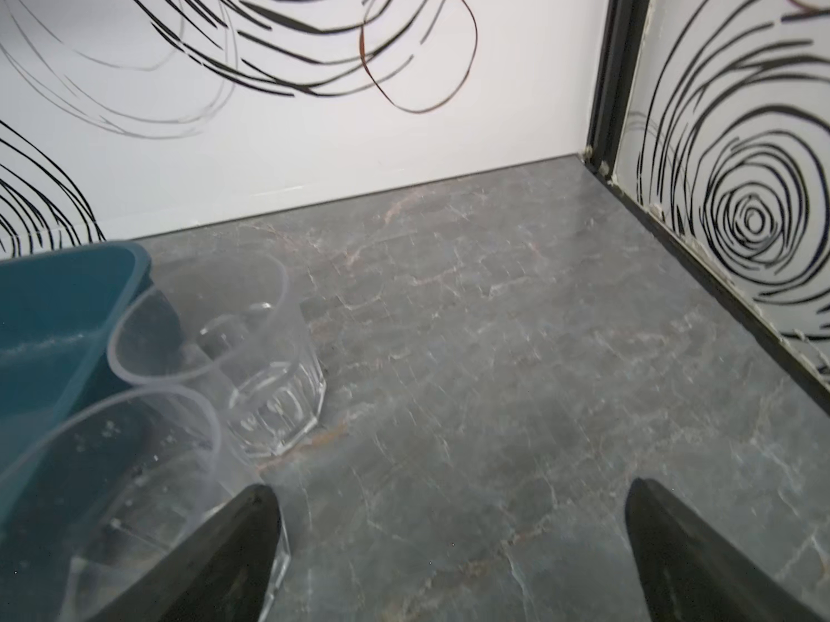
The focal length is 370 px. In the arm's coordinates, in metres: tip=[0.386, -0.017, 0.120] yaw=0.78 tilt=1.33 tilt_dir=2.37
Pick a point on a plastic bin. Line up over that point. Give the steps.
Plastic bin: at (23, 317)
Spot straight below the gripper: (467, 606)
Gap right in the image ≈ -0.327 m
Gap up in the image ≈ 0.163 m
Image right, in the arm's axes = (cos(yaw), sin(yaw)) = (cos(0.78), sin(0.78)) = (0.711, 0.703)
Image up, in the arm's axes = (-sin(yaw), cos(yaw)) = (-0.703, 0.711)
Move = gap right · image right + gap up · image up = -0.327 · (0.711, 0.703) + 0.163 · (-0.703, 0.711) = (-0.347, -0.114) m
Goal = tip + move = (0.386, -0.017) + (-0.347, -0.114) = (0.039, -0.131) m
Distance to move = √((-0.347)² + (-0.114)²) = 0.365 m
Already lined up (within 0.02 m)? 0.365 ≥ 0.02, so no
